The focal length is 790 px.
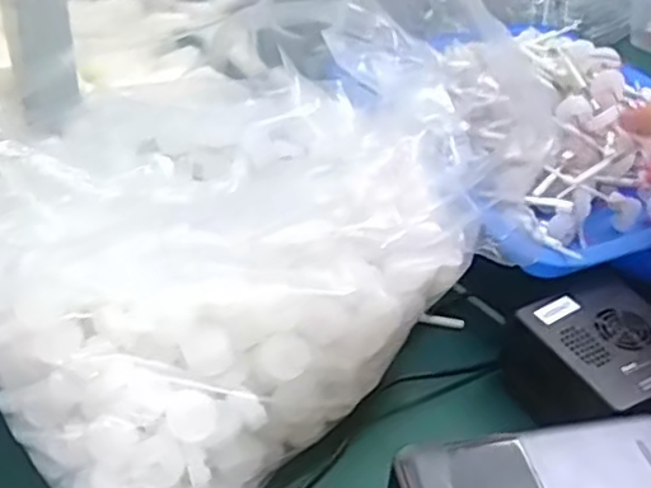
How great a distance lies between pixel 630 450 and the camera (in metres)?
0.34

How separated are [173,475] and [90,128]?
0.814ft

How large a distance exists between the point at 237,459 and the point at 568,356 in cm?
16.9

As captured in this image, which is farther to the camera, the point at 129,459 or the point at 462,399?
the point at 462,399

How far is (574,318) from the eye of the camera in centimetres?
40.9

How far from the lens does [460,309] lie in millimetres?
476

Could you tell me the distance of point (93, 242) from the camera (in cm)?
34.4

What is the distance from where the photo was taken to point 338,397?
1.216ft

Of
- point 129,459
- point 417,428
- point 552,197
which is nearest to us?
point 129,459

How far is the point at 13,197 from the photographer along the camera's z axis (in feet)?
1.10

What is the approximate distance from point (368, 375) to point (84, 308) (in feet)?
0.45

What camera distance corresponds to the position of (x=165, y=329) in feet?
1.12

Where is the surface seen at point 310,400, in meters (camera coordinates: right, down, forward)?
(-0.007, 0.072, 0.359)

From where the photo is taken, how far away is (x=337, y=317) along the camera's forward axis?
360 millimetres

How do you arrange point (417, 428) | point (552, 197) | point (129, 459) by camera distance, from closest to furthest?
point (129, 459) → point (417, 428) → point (552, 197)

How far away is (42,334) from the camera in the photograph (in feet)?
1.10

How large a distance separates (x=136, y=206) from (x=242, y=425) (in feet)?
0.37

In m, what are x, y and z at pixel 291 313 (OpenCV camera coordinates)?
(-0.015, 0.031, 0.355)

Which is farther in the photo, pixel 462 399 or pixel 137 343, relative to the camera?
pixel 462 399

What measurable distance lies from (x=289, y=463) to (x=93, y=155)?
0.23m

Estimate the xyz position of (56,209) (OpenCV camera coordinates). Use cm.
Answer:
(-11.9, -1.5, 34.6)

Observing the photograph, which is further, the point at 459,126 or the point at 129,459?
the point at 459,126

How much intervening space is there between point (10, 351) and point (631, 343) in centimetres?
29.7
